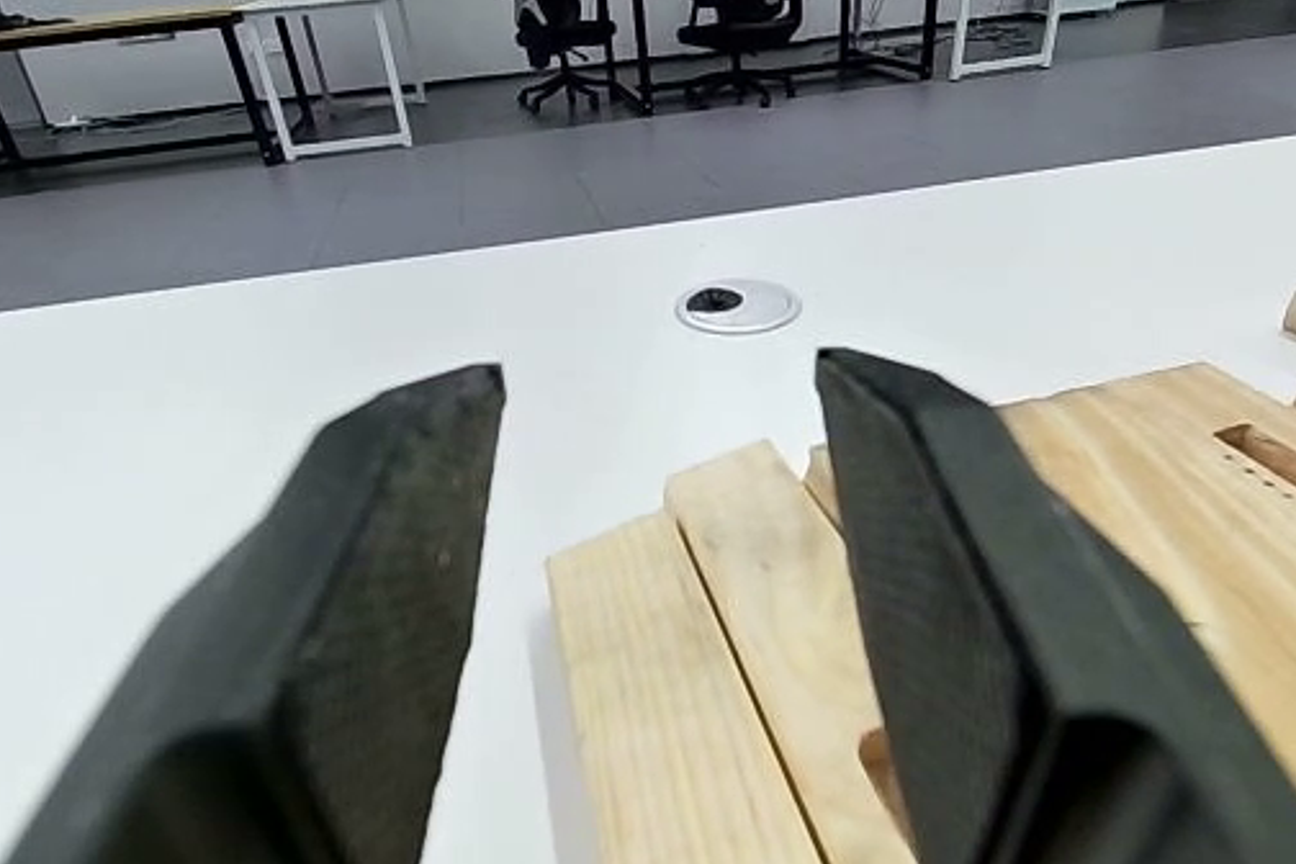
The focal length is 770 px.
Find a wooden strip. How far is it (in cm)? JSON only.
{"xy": [705, 834], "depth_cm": 13.7}
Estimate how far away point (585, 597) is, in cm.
18.8
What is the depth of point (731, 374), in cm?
32.2
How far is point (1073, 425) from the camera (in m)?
0.211
